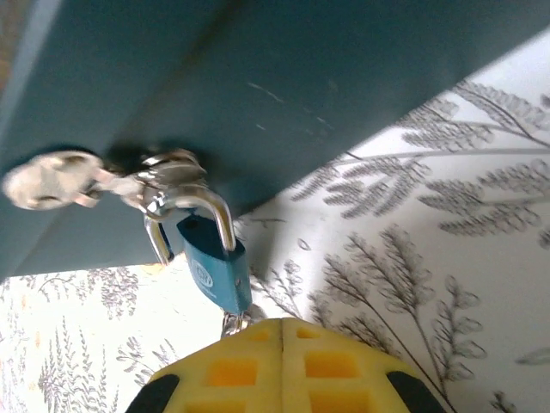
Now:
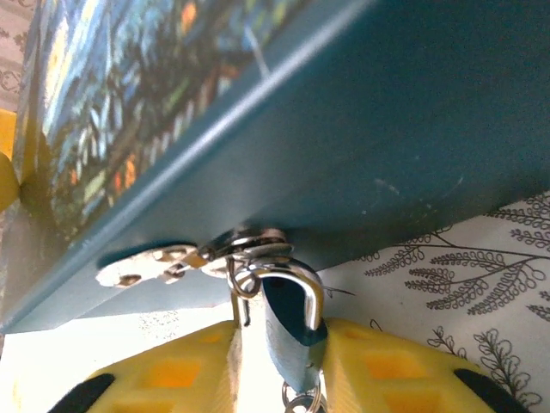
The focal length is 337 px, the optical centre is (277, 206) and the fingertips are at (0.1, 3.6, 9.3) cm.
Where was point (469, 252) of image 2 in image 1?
[372, 161]
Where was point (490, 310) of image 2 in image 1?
[391, 209]
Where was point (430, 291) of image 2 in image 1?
[345, 203]
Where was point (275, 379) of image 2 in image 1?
[217, 313]
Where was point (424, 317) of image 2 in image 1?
[341, 227]
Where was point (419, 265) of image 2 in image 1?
[335, 182]
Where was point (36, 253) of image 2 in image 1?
out of view
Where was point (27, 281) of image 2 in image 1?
out of view
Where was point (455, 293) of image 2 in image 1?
[364, 200]
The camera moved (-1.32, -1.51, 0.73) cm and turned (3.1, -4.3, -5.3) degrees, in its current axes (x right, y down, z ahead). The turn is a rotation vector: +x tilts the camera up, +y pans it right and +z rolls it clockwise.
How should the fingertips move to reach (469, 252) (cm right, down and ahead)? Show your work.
In image 1: (372, 161)
Lens distortion: small
With the camera's turn undone = (372, 161) rotated by (-3.1, 4.3, 5.3) degrees = (402, 189)
Shift in x = 402 - 469 = -67 px
Pixels from centre = 402 - 277 = 125 px
Depth = (focal length * move right - pixels from centre * move ahead) / shift = (337 * (-1.32) - 125 * 0.73) / (-67) = (-444.84 - 91.25) / (-67) = -536.09 / (-67) = 8.0 cm
Right of the camera = (x - centre x) * depth / focal length = (469 - 277) * 8.0 / 337 = 4.6 cm
Down from the camera = (y - centre y) * depth / focal length = (252 - 206) * 8.0 / 337 = 1.1 cm
Offset = (right, down, depth) - fingertips = (4.6, 1.1, 8.0) - (0.1, 3.6, 9.3) = (4.5, -2.5, -1.3) cm
Between the fingers? no
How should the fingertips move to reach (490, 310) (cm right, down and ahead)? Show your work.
In image 1: (391, 209)
Lens distortion: small
With the camera's turn undone = (391, 209) rotated by (-3.1, 4.3, 5.3) degrees = (419, 240)
Shift in x = 419 - 490 = -71 px
Pixels from centre = 419 - 277 = 142 px
Depth = (focal length * move right - pixels from centre * move ahead) / shift = (337 * (-1.32) - 142 * 0.73) / (-71) = (-444.84 - 103.66) / (-71) = -548.5 / (-71) = 7.7 cm
Right of the camera = (x - centre x) * depth / focal length = (490 - 277) * 7.7 / 337 = 4.9 cm
Down from the camera = (y - centre y) * depth / focal length = (310 - 206) * 7.7 / 337 = 2.4 cm
Offset = (right, down, depth) - fingertips = (4.9, 2.4, 7.7) - (0.1, 3.6, 9.3) = (4.8, -1.2, -1.6) cm
Between the fingers? maybe
